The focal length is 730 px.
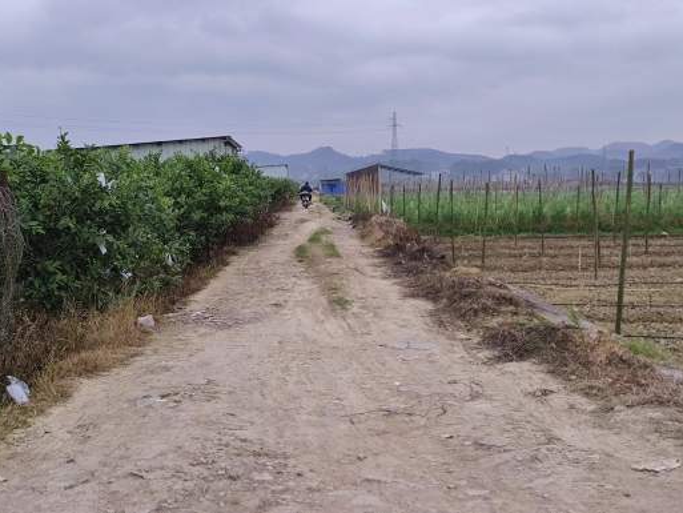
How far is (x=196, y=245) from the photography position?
13.1 meters

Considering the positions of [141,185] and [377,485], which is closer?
[377,485]

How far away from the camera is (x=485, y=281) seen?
10.1 m

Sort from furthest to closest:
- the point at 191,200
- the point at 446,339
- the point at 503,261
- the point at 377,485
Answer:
the point at 503,261 > the point at 191,200 > the point at 446,339 > the point at 377,485

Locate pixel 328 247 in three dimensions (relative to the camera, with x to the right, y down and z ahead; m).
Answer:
(-0.32, -0.22, 17.25)

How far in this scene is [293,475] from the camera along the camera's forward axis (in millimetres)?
4034

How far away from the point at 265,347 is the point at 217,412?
7.08ft

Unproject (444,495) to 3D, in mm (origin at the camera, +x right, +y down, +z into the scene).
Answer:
(522, 1219, 3788)

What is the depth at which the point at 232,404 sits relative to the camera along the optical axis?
5.33m

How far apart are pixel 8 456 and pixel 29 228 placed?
2.94 meters

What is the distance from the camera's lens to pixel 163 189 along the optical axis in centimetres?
991

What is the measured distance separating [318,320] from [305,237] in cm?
1178

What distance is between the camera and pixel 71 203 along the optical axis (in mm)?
7269

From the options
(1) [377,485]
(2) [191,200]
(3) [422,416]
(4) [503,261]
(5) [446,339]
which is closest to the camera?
(1) [377,485]

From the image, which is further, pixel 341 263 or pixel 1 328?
pixel 341 263

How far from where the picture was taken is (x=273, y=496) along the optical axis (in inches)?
148

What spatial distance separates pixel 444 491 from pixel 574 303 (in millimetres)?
7311

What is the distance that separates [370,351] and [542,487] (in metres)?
3.38

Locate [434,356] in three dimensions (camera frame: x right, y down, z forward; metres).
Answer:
(0.86, 0.93, 6.90)

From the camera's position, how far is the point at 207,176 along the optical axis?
14.2m

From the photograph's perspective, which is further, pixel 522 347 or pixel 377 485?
pixel 522 347

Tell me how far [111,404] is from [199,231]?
8.69m

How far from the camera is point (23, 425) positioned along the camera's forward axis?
15.8 feet
